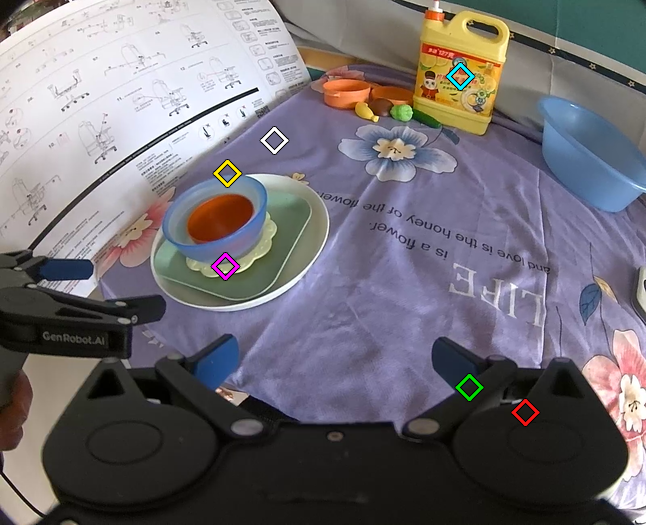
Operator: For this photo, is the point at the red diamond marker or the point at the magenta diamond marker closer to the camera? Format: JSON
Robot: {"value": "point at the red diamond marker"}
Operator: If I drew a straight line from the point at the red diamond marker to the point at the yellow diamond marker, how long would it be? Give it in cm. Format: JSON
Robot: {"value_cm": 41.8}
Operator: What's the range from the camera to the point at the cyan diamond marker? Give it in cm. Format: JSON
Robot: {"value_cm": 39.7}
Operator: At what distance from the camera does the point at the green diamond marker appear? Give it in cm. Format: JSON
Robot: {"value_cm": 6.9}
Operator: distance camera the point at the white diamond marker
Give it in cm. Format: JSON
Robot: {"value_cm": 43.5}
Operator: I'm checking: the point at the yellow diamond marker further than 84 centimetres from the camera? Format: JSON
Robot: {"value": false}
